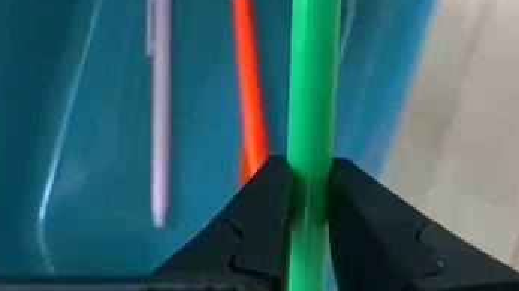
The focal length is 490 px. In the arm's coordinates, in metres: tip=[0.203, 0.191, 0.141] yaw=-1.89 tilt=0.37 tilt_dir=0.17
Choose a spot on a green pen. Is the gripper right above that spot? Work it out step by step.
Green pen: at (313, 81)
Where the gripper would land: (344, 125)
Gap right in the image ≈ 0.000 m
Gap up in the image ≈ 0.022 m
Image right, in the arm's axes = (cos(yaw), sin(yaw)) = (cos(-1.89), sin(-1.89)) = (-0.314, -0.949)
Image up, in the arm's axes = (-sin(yaw), cos(yaw)) = (0.949, -0.314)
Move = gap right · image right + gap up · image up = 0.000 · (-0.314, -0.949) + 0.022 · (0.949, -0.314) = (0.021, -0.007) m
Goal = tip + move = (0.203, 0.191) + (0.021, -0.007) = (0.224, 0.184) m
Distance to move = √(0.021² + (-0.007)²) = 0.022 m
Lined up (within 0.02 m)? 0.022 ≥ 0.02, so no
